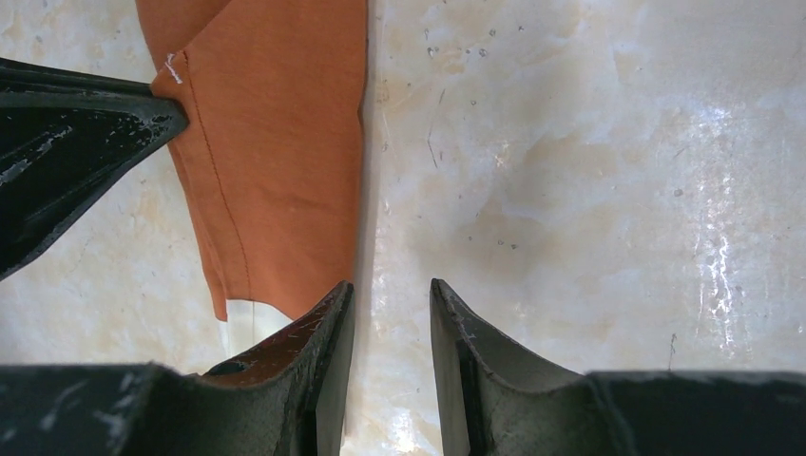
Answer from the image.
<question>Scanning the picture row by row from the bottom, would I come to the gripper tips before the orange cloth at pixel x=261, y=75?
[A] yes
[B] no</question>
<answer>[A] yes</answer>
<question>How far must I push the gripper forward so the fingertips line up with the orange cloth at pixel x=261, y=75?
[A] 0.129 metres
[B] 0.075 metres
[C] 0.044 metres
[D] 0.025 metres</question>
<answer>[B] 0.075 metres</answer>
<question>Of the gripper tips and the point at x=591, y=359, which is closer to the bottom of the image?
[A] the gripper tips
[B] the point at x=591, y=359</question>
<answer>[B] the point at x=591, y=359</answer>
